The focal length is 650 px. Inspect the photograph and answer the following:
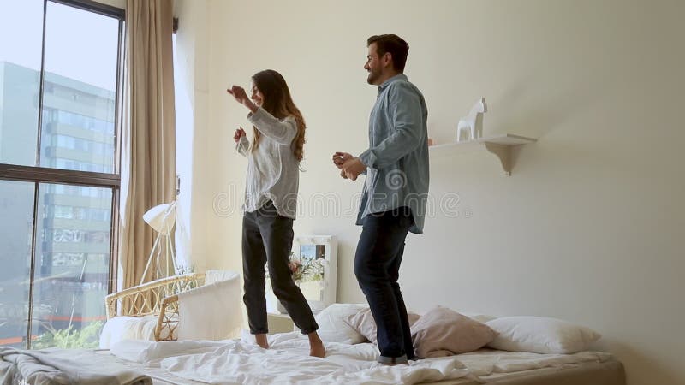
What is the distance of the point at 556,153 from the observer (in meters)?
2.95

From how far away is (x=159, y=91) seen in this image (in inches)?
204

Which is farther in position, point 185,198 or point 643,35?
point 185,198

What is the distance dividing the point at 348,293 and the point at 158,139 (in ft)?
7.09

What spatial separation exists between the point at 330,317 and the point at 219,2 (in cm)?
326

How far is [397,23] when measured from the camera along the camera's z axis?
377cm

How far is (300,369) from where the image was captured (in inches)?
79.6

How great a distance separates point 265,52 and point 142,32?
1110 millimetres

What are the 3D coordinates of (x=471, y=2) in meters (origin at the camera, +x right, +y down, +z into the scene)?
(0.67, -0.98, 3.37)

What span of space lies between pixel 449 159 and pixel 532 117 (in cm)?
54

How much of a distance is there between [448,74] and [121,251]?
285 cm

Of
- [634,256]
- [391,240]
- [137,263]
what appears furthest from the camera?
[137,263]

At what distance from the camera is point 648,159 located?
2.65 metres

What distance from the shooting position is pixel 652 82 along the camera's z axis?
266cm

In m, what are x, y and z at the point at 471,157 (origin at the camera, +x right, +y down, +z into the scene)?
(0.66, -0.18, 3.33)

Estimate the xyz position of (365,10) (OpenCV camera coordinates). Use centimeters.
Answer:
(14, -112, 400)

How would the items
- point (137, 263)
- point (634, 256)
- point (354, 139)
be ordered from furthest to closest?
point (137, 263) → point (354, 139) → point (634, 256)

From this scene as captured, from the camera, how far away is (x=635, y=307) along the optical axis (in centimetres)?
264

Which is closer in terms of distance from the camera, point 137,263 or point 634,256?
point 634,256

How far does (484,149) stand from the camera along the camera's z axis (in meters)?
3.17

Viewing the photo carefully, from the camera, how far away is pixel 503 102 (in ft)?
10.4

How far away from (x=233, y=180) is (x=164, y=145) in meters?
0.65

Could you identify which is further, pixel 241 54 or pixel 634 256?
pixel 241 54
